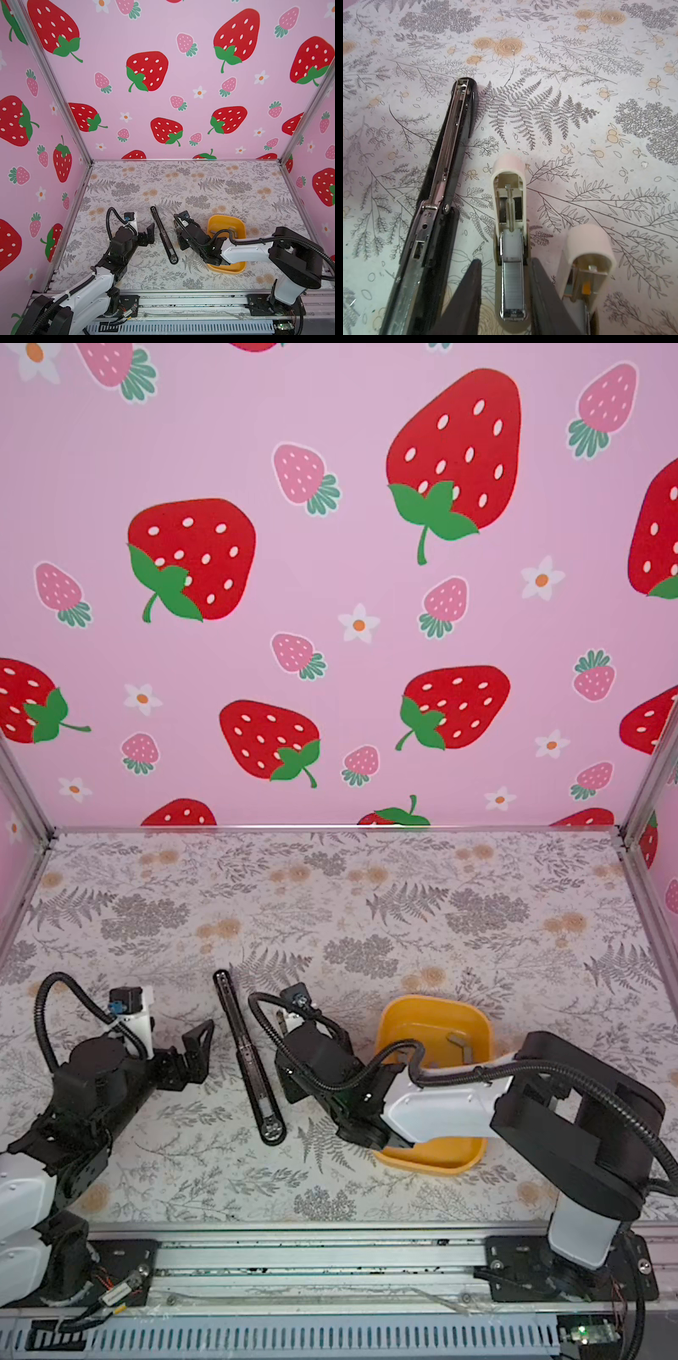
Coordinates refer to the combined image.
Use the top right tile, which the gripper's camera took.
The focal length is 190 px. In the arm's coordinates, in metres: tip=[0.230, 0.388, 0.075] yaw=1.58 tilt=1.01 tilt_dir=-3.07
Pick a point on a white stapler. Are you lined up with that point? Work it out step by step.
White stapler: at (510, 203)
Where the gripper would land if lowered vertically: (508, 273)
Offset right in the picture ≈ 0.003 m
Offset up in the picture ≈ 0.039 m
Picture right, in the arm's axes = (cos(yaw), sin(yaw)) = (cos(1.58), sin(1.58)) = (-0.009, 1.000)
Picture up, in the arm's axes = (-sin(yaw), cos(yaw)) = (-1.000, -0.009)
Move = offset right * picture right + offset up * picture up = 0.003 * (-0.009, 1.000) + 0.039 * (-1.000, -0.009) = (-0.039, 0.003) m
Goal = tip + move = (0.230, 0.388) + (-0.039, 0.003) = (0.191, 0.391) m
Distance to move = sqrt((-0.039)^2 + 0.003^2) = 0.039 m
Lined up (within 0.02 m)? 0.039 >= 0.02, so no
